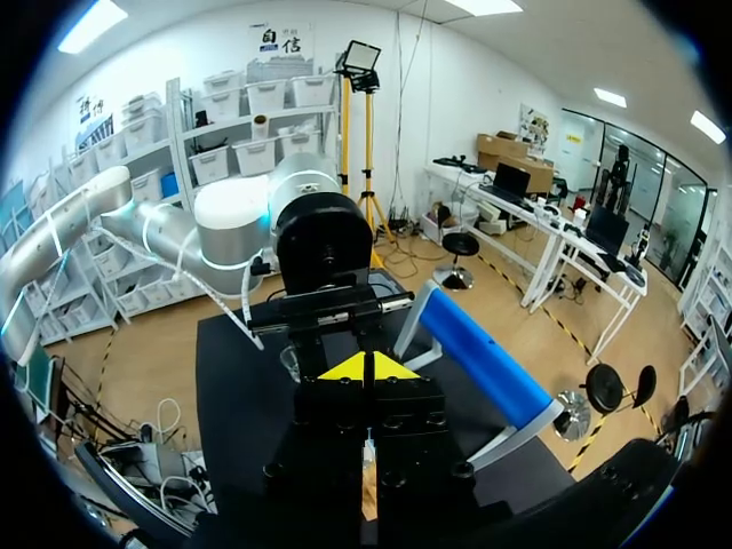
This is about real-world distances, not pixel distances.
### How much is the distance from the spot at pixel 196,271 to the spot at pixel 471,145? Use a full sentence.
From the spot at pixel 196,271 to the spot at pixel 471,145 it is 3.40 meters.

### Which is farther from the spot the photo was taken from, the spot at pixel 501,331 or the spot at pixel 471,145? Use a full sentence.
Between the spot at pixel 471,145 and the spot at pixel 501,331, the one that lies farther from the camera is the spot at pixel 471,145.

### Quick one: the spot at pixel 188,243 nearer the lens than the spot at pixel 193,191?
yep

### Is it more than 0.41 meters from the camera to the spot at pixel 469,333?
nope

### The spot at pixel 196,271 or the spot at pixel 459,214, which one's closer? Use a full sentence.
Of the spot at pixel 459,214 and the spot at pixel 196,271, nearest the camera position is the spot at pixel 196,271.

